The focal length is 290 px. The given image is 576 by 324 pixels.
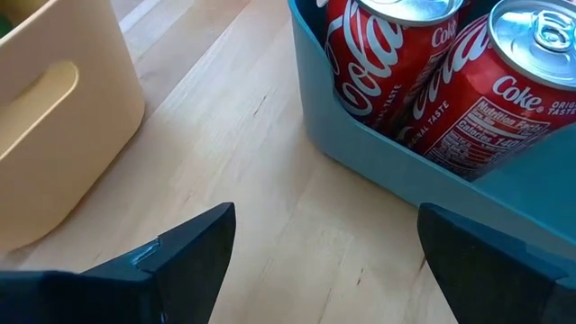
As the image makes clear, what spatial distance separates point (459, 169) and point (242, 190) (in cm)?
14.3

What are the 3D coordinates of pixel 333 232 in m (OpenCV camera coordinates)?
(0.032, 0.050, 0.207)

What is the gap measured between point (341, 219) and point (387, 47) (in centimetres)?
12.3

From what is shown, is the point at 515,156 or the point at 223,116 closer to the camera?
the point at 515,156

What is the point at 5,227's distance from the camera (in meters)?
0.155

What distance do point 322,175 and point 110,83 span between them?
0.154m

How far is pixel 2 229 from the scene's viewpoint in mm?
154

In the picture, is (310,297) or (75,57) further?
(310,297)

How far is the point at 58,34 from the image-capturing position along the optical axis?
0.130m

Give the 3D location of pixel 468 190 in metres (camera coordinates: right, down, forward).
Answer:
(0.091, 0.014, 0.145)

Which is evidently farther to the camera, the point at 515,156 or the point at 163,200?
the point at 163,200

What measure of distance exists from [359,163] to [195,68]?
169 millimetres

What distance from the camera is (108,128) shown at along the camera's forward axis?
0.193 metres

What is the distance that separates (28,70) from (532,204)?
0.319 m

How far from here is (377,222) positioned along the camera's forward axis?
0.211m

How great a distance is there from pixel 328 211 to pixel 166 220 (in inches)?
4.54

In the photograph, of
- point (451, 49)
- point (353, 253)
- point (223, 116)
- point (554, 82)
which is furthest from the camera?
point (223, 116)

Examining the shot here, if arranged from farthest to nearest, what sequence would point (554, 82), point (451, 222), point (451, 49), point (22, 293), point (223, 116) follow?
point (223, 116)
point (451, 49)
point (554, 82)
point (451, 222)
point (22, 293)

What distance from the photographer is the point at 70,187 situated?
0.608 ft

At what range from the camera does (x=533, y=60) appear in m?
0.116

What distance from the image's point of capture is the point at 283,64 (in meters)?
0.270

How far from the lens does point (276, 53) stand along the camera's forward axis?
0.902 ft

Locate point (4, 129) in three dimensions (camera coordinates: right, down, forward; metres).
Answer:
(-0.217, -0.025, 0.224)
